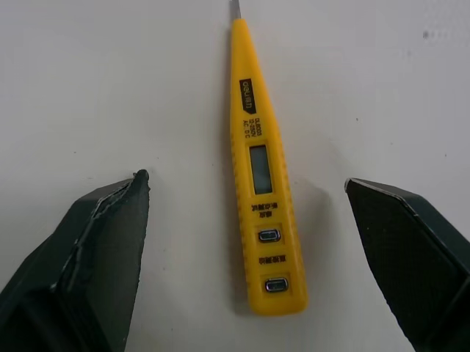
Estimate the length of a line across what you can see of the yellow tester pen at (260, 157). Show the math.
Actual size ≈ 1.7 cm
Opposite edges: (233, 161), (282, 154)
Size in pixels = √((282 - 233)² + (161 - 154)²) = 49 px
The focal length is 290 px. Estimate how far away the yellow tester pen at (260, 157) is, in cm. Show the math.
Distance from the camera = focal length × actual size / size in pixels = 290 × 1.7 / 49 = 10.1 cm
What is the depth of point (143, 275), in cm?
9.4
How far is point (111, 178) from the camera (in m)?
0.102
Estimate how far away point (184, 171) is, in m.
0.103
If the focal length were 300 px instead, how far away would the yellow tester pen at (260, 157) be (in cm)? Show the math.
Distance from the camera = focal length × actual size / size in pixels = 300 × 1.7 / 49 = 10.4 cm
